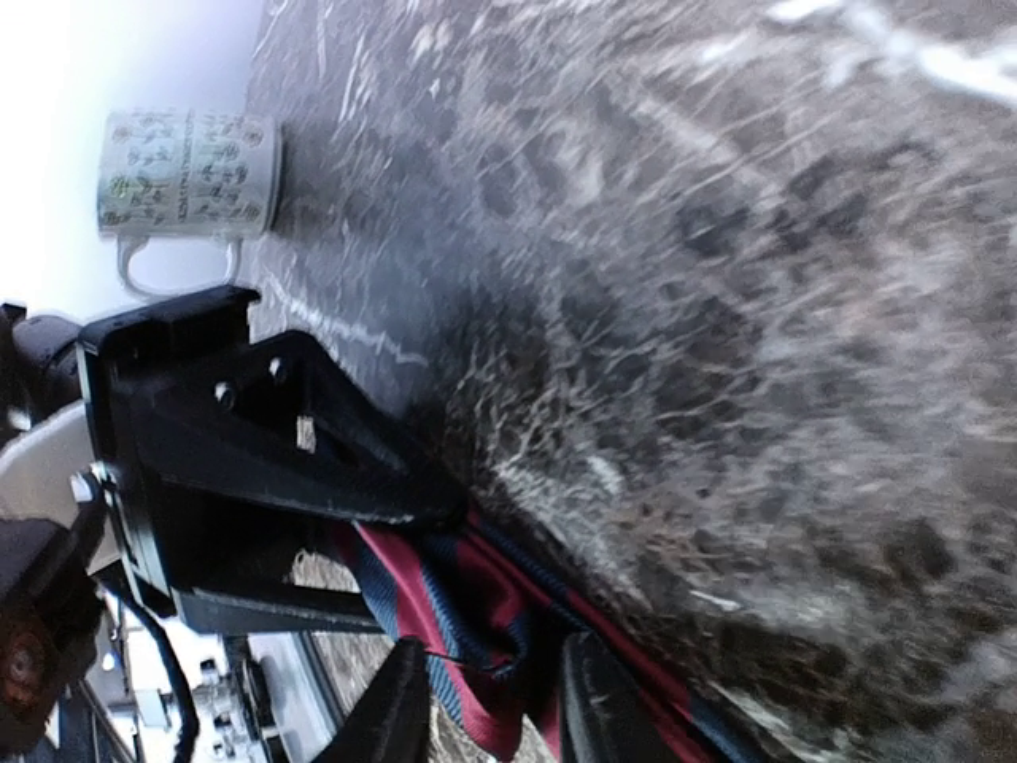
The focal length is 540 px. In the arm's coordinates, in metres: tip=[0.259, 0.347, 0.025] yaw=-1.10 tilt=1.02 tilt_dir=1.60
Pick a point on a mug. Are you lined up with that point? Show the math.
Mug: at (181, 174)
Where the gripper would land if it went straight down: (528, 646)
Gap right in the image ≈ -0.262 m
Gap up in the image ≈ 0.164 m
Image right, in the arm's axes = (cos(yaw), sin(yaw)) = (cos(-1.10), sin(-1.10)) = (0.454, -0.891)
Image up, in the arm's axes = (-sin(yaw), cos(yaw)) = (0.891, 0.454)
Move = gap right × image right + gap up × image up = -0.262 × (0.454, -0.891) + 0.164 × (0.891, 0.454) = (0.027, 0.308) m
New position = tip + move = (0.259, 0.347) + (0.027, 0.308) = (0.286, 0.655) m
Distance to move = √(0.027² + 0.308²) = 0.309 m
Lined up (within 0.02 m)? 0.309 ≥ 0.02, so no
